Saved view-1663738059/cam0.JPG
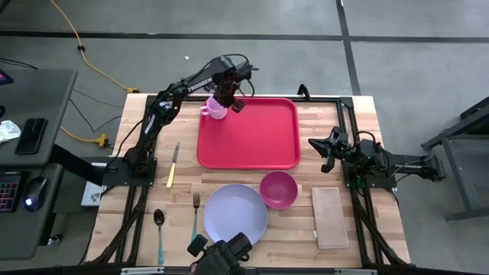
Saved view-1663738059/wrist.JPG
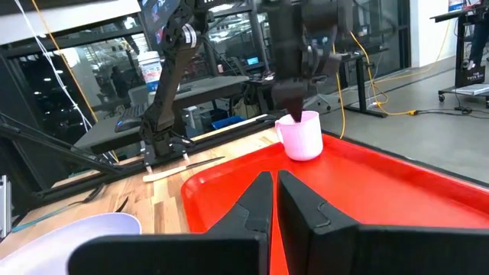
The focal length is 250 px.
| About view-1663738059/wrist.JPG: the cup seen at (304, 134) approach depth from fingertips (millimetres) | 386 |
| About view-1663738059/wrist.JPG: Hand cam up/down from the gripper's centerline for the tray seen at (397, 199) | down |
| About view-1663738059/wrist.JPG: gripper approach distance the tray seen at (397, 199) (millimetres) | 209 |
